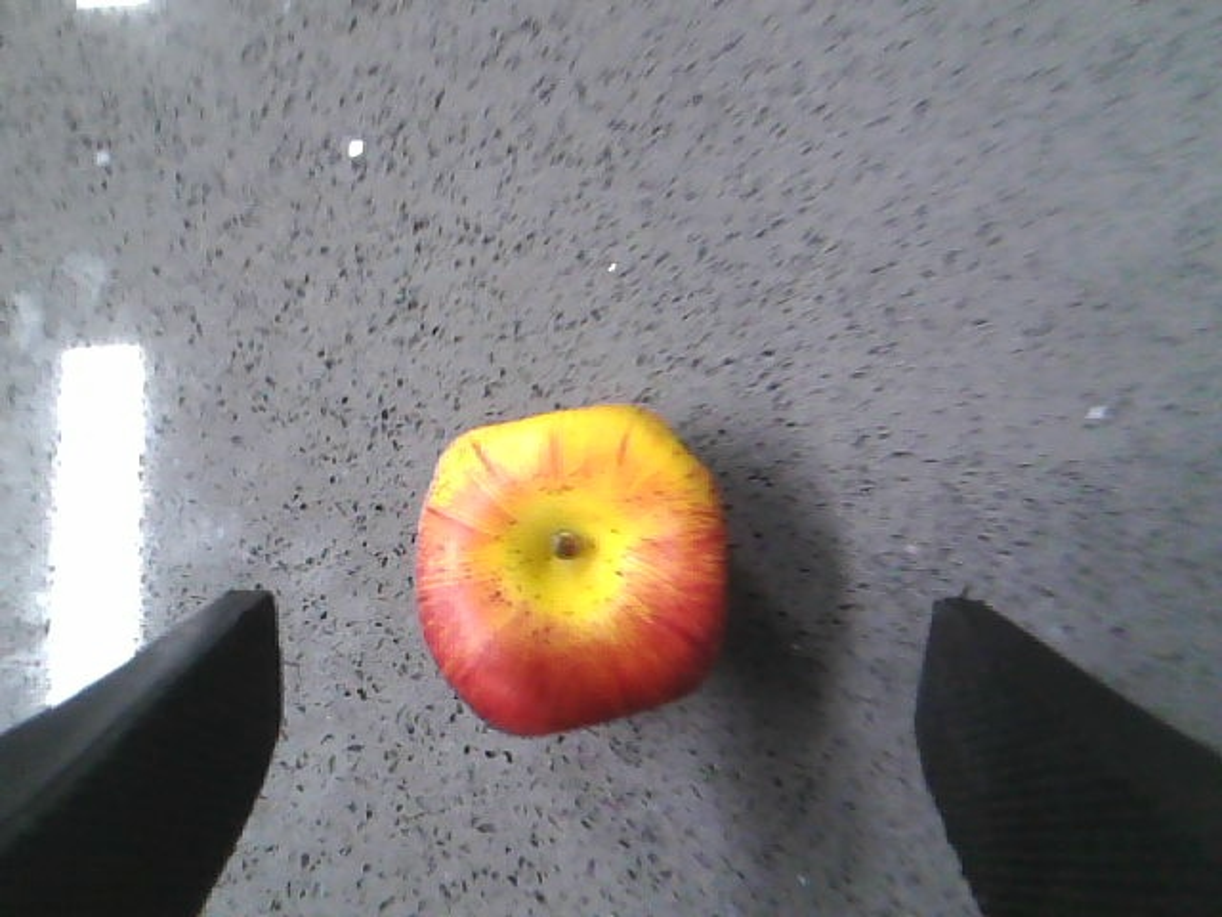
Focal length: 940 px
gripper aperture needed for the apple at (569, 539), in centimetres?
6.0 cm
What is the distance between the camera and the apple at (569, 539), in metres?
0.182 m
